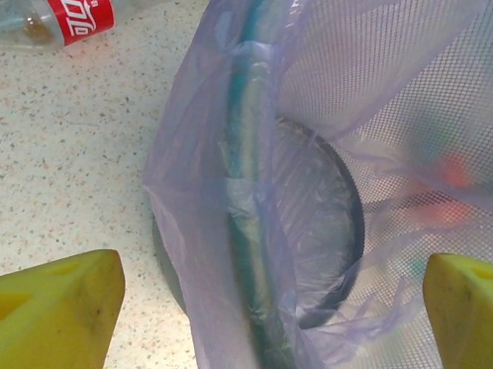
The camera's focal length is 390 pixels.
Which edge of the image, right or left, is the gripper closer to than the translucent pale-purple plastic bag liner at (404, 27) is?
Answer: Left
Which vertical edge of the picture, right or left, is furthest from the translucent pale-purple plastic bag liner at (404, 27)?
Answer: Left
